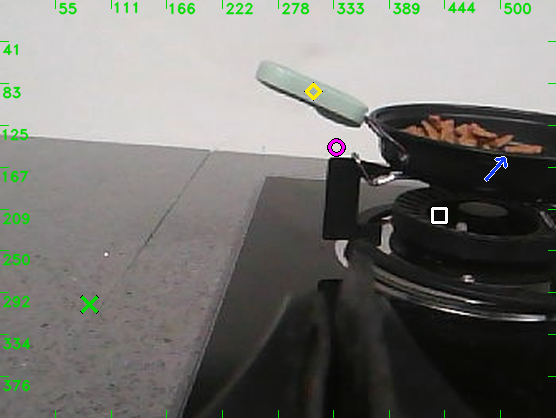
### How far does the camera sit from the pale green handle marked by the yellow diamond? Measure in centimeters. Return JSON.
{"value_cm": 39.9}

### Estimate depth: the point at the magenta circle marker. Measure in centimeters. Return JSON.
{"value_cm": 74.3}

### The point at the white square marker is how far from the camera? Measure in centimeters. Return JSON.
{"value_cm": 45.7}

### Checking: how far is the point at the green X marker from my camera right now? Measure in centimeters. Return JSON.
{"value_cm": 41.3}

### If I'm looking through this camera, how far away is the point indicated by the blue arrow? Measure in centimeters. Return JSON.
{"value_cm": 38.4}

